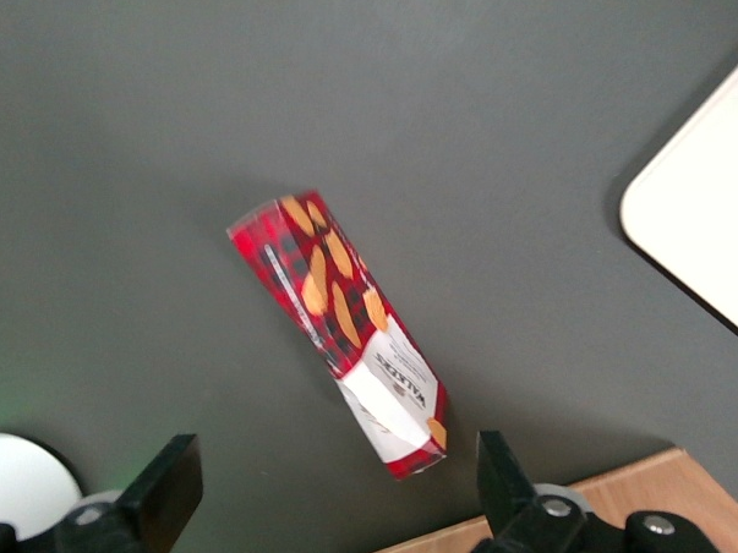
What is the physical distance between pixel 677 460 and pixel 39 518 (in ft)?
1.911

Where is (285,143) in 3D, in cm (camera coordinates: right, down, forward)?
(-6.8, -10.9, 39.2)

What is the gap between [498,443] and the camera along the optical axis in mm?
136

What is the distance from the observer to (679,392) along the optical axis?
0.391m

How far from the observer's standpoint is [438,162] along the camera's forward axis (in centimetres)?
37.9

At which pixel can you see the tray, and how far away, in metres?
(710, 219), 0.361 metres

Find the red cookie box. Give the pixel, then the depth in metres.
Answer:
(343, 340), 0.316 metres

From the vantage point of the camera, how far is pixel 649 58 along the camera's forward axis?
346 millimetres

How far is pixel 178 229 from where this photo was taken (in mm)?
419

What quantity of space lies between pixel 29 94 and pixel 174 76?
0.438 ft

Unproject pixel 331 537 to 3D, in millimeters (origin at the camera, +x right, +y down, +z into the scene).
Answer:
(-38, 259, 464)

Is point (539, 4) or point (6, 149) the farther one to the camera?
point (6, 149)

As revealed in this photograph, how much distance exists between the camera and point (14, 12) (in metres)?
0.399

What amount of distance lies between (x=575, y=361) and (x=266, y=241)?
10.80 inches

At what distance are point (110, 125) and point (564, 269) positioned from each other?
1.313 ft

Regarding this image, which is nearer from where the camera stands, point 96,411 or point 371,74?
point 371,74

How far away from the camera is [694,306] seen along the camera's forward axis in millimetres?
376

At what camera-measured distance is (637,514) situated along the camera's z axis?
0.323 feet
